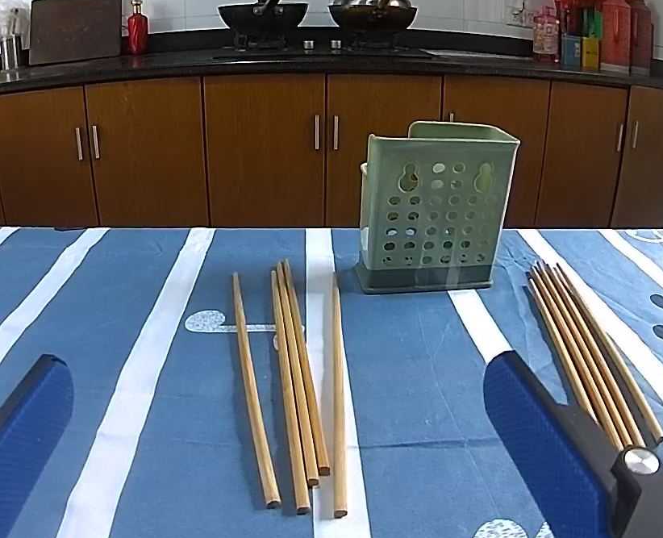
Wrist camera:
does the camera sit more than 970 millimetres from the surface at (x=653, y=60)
yes

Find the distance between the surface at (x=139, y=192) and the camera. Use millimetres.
1519

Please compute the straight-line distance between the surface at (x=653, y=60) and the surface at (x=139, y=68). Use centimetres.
214.8

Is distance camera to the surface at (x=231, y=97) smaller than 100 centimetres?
no

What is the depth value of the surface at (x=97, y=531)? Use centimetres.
21.2

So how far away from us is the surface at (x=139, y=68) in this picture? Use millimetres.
1353

